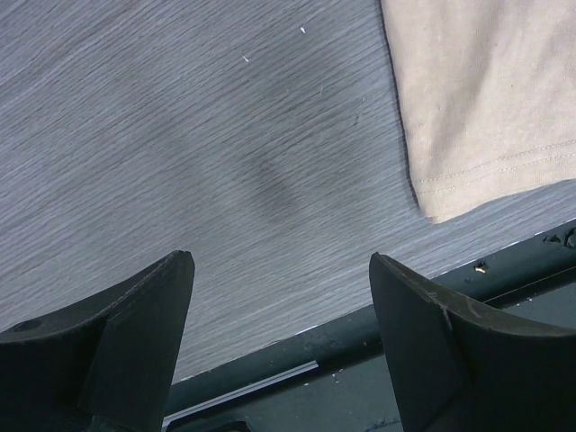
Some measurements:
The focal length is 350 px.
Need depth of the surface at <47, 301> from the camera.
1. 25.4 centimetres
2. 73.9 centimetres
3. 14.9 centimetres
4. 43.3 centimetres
1.
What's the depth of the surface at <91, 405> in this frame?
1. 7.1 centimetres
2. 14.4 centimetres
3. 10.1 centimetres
1.
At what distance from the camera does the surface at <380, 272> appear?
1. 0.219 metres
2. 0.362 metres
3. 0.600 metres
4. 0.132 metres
4.
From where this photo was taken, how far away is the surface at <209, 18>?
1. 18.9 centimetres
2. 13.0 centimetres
1.
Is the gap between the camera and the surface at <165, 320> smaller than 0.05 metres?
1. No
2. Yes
1.
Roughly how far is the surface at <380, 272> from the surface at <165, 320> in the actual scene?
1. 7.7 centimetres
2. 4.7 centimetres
1.
